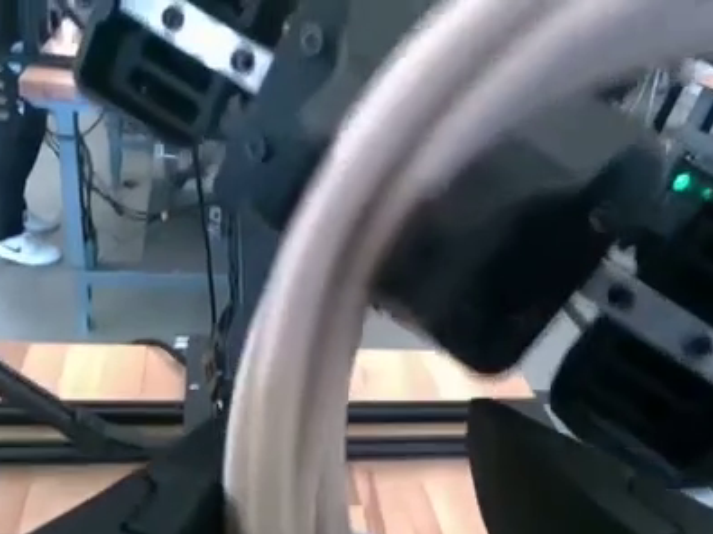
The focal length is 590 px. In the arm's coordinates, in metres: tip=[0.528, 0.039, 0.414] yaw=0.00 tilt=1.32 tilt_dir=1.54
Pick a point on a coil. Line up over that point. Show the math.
Coil: pixel (282, 361)
Where the gripper would land: (374, 422)
Error right in the image ≈ -0.019 m
Error up in the image ≈ -0.018 m (measured in the arm's xy plane; from this camera angle, the point appears above the landing spot)
Image right, in the arm's axes = (cos(yaw), sin(yaw)) = (cos(0.00), sin(0.00)) = (1.000, 0.000)
Image up, in the arm's axes = (-sin(yaw), cos(yaw)) = (0.000, 1.000)
Move = error right × image right + error up × image up = -0.019 × (1.000, 0.000) + (-0.018) × (0.000, 1.000) = (-0.019, -0.018) m
New position = tip + move = (0.528, 0.039) + (-0.019, -0.018) = (0.509, 0.021) m
Distance to move = √((-0.019)² + (-0.018)²) = 0.026 m
Lined up to begin with (within 0.02 m)? 0.026 ≥ 0.02, so no
